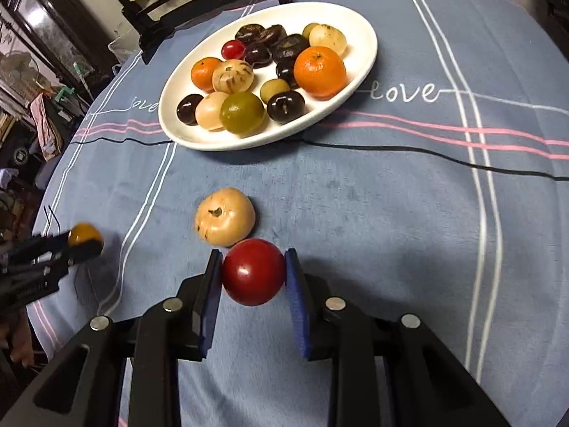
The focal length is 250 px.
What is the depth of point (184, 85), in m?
0.305
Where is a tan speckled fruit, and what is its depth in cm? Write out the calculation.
Position in the image: (224, 216)
Edges: (198, 234), (251, 202)
Size in pixels = sqrt((251 - 198)**2 + (234 - 202)**2) = 62 px
Physical size ~ 4.6 cm
Depth = focal length * physical size / size in pixels = 250 * 4.6 / 62 = 18.5 cm
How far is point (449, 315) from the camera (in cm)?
10.3
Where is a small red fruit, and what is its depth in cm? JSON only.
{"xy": [253, 272], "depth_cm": 10.5}
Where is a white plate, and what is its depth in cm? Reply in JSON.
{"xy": [365, 47], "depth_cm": 19.9}
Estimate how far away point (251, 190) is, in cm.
21.0
